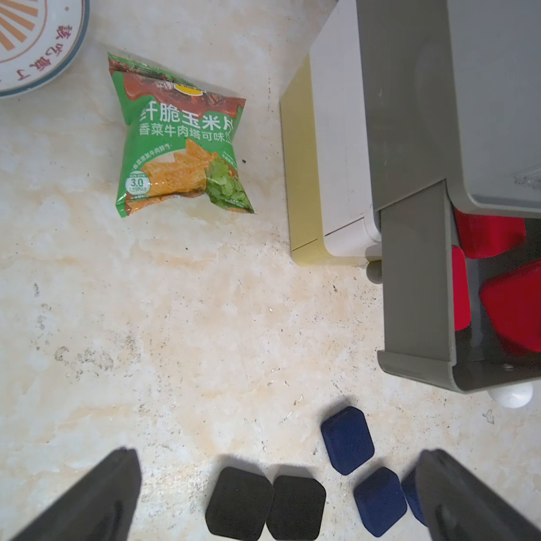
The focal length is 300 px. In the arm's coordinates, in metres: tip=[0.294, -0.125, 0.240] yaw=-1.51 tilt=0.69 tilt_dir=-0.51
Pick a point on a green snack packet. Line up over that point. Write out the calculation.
Green snack packet: at (182, 121)
Spot straight below the gripper: (177, 363)
Offset right in the picture ≈ -0.008 m
Offset up in the picture ≈ 0.205 m
Picture right, in the arm's axes = (cos(yaw), sin(yaw)) = (cos(-1.51), sin(-1.51)) = (0.061, -0.998)
Picture up, in the arm's axes = (-sin(yaw), cos(yaw)) = (0.998, 0.061)
Move = offset right × picture right + offset up × picture up = -0.008 × (0.061, -0.998) + 0.205 × (0.998, 0.061) = (0.204, 0.020) m
Target = tip + move = (0.294, -0.125) + (0.204, 0.020) = (0.498, -0.105) m
Length of the move = √(0.204² + 0.020²) = 0.205 m
Lined up before the move (within 0.02 m)? 0.205 ≥ 0.02, so no
